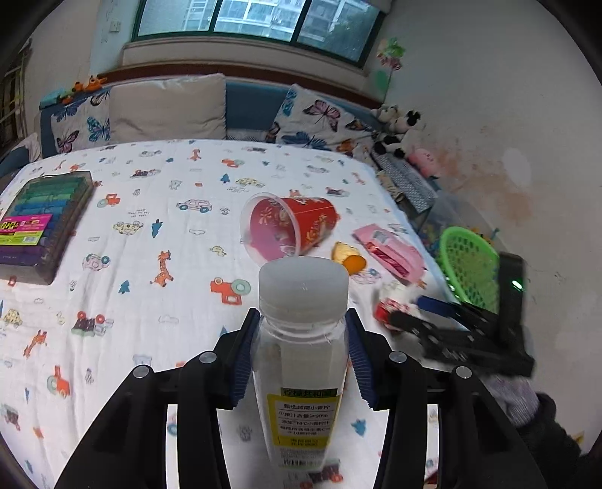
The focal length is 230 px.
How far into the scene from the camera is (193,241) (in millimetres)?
276

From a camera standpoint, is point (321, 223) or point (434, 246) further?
point (434, 246)

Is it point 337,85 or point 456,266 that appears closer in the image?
point 456,266

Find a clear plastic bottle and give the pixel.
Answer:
[305,418]

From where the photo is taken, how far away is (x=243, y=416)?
0.168 metres

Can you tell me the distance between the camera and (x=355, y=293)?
0.298 meters

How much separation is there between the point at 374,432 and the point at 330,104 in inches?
52.33

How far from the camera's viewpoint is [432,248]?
92.7 centimetres

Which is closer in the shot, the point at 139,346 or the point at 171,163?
the point at 139,346

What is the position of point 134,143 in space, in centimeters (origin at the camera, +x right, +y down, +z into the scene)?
(-39.2, -26.6, 39.4)

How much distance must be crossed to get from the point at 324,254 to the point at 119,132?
1103 mm

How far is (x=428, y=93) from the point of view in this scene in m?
1.042

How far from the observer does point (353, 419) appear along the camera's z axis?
18.8 centimetres

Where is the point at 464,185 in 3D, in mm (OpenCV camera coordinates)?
(890, -383, 982)

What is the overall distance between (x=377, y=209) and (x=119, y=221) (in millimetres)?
474

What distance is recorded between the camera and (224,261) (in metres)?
0.272

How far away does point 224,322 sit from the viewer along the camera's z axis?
22.3 cm

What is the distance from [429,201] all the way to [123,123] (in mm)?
1517
